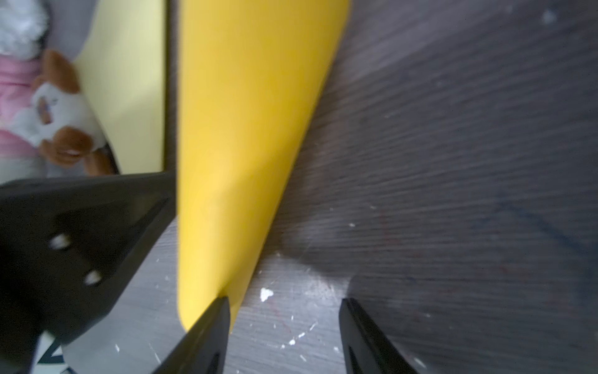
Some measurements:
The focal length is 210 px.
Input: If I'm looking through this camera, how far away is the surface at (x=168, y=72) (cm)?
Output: Looks like 14.1 cm.
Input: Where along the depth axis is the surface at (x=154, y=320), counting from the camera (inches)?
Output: Somewhere near 8.2 in.
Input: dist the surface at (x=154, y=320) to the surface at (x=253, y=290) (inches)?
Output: Best guess: 5.9 in.
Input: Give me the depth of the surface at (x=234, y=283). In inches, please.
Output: Maybe 4.0 in.
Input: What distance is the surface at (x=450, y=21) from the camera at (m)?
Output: Roughly 0.069 m from the viewpoint.
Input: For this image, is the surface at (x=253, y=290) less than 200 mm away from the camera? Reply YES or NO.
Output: YES.
